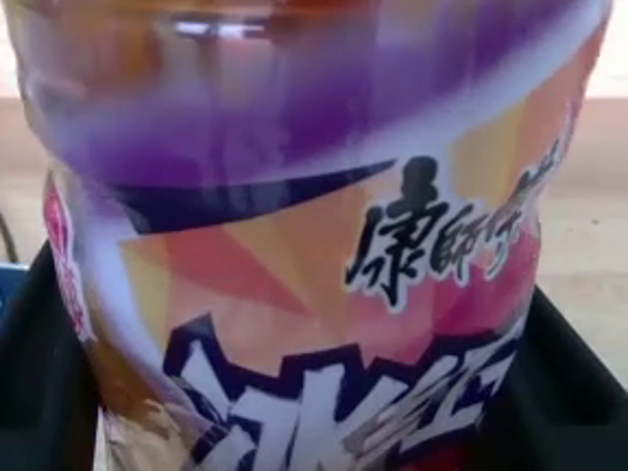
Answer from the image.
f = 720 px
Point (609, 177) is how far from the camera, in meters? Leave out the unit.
0.447
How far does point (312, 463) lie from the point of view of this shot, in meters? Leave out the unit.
0.080
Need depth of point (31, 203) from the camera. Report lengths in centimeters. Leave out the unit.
45.2
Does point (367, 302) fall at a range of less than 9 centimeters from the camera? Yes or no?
yes
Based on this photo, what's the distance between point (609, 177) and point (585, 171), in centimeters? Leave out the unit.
1.4
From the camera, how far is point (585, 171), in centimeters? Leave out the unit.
45.5
